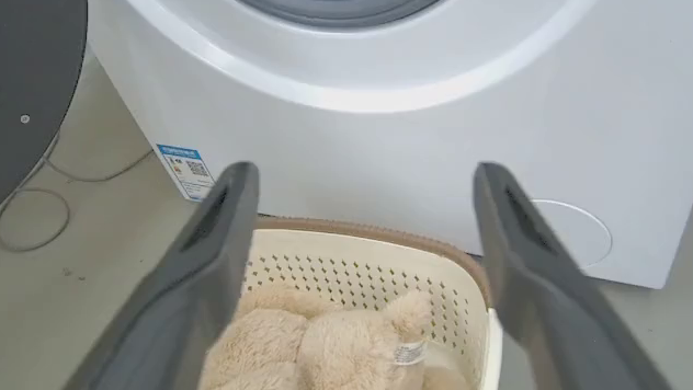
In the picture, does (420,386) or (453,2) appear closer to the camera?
(453,2)

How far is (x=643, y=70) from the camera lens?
37.3 cm

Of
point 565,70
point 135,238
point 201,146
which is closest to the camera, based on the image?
point 565,70

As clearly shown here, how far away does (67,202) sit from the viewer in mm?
907

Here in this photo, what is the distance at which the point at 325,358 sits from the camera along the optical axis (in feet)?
1.564

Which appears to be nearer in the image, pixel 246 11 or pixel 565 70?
pixel 565 70

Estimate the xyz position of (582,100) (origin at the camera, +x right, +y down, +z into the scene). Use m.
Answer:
(0.182, -0.074, 0.411)

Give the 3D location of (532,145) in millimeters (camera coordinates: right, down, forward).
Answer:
(160, -44, 463)

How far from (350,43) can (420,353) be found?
277mm

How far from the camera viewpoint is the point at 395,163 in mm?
549

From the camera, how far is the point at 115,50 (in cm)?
58.7

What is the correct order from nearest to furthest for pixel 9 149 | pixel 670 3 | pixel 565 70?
pixel 670 3 < pixel 565 70 < pixel 9 149

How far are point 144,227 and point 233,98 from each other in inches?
13.58

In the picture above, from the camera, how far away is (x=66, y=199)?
2.990 feet

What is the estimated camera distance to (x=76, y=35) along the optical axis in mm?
485

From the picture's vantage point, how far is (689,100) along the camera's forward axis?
377 mm

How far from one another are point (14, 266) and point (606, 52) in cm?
84.6

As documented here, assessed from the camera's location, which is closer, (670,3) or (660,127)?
(670,3)

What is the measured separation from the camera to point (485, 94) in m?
0.440

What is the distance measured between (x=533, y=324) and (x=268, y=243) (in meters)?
0.492

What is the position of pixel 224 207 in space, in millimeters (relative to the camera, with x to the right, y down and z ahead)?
(-22, 2, 98)

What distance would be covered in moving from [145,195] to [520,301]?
2.815 feet

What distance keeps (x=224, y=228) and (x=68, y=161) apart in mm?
1020
